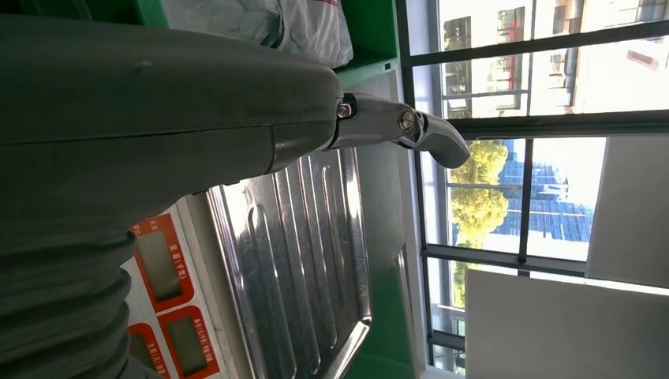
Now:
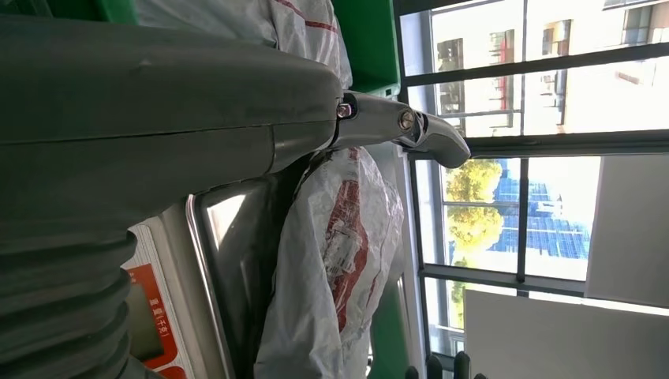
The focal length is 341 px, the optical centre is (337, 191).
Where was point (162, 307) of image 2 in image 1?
[180, 253]
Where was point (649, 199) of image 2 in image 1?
[655, 181]
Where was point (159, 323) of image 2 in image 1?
[178, 266]
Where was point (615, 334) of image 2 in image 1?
[615, 314]
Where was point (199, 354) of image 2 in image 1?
[213, 297]
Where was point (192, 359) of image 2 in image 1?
[207, 301]
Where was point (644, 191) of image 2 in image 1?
[650, 173]
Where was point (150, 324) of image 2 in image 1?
[169, 267]
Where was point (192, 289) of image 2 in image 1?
[205, 238]
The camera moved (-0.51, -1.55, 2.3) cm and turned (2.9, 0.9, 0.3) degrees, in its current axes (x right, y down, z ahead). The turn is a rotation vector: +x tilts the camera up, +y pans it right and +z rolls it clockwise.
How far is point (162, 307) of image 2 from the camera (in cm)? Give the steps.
In image 1: (180, 253)
Lens distortion: small
Without the rotation = (180, 253) rotated by (-2.9, -0.9, -0.3) degrees = (172, 272)
Shift in y = 272 - 307 = -35 px
Pixels from centre = 272 - 191 = 81 px
Depth = (focal length × move down - pixels from centre × move ahead) / shift = (341 × (-1.55) - 81 × 2.3) / (-35) = (-528.55 - 186.3) / (-35) = -714.85 / (-35) = 20.4 cm
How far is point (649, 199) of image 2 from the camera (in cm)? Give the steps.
In image 1: (655, 181)
Lens distortion: small
Without the rotation = (655, 181) rotated by (-2.9, -0.9, -0.3) degrees = (645, 197)
Shift in x = 645 - 649 = -4 px, too small to triangulate
Depth by eye ≈ 227.1 cm
